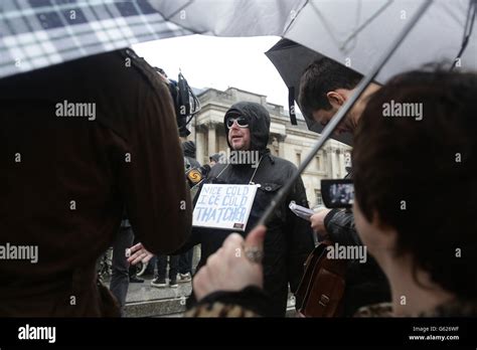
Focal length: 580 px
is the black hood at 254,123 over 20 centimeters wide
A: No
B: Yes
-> B: Yes
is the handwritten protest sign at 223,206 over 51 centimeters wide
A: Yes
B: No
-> B: No
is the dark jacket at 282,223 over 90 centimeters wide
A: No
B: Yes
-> A: No
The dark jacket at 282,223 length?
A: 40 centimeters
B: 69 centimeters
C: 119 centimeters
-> C: 119 centimeters
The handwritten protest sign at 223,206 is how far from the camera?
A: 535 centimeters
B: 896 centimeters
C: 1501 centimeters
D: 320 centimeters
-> D: 320 centimeters
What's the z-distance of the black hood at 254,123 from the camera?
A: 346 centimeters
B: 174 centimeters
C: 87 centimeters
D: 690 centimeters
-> A: 346 centimeters
